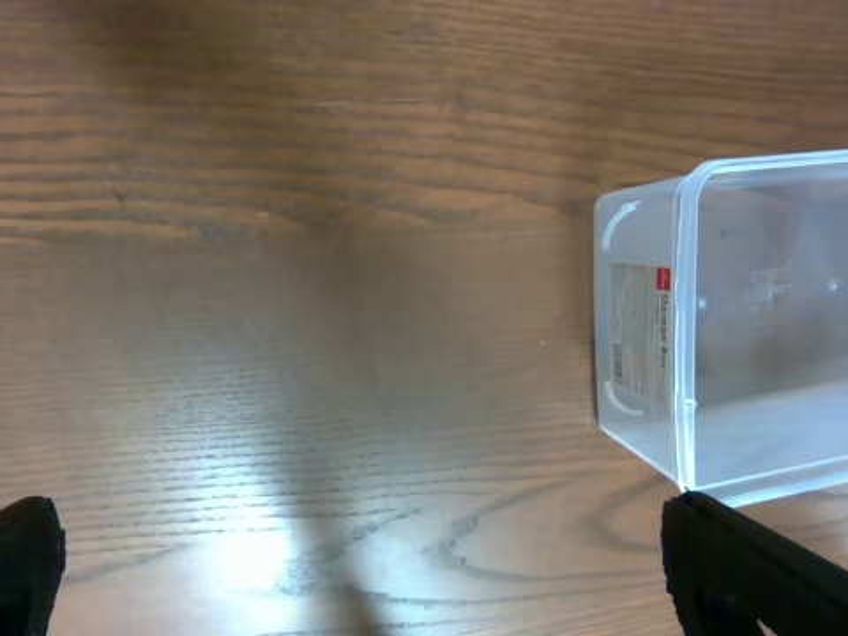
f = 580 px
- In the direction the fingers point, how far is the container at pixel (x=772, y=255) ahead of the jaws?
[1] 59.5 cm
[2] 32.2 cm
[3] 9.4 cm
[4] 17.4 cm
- [2]
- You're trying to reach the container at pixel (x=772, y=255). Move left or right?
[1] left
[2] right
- [2]
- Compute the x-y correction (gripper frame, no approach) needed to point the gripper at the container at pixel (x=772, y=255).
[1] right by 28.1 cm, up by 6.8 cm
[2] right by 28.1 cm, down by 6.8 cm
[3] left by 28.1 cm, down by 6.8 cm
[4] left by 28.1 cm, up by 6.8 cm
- [2]
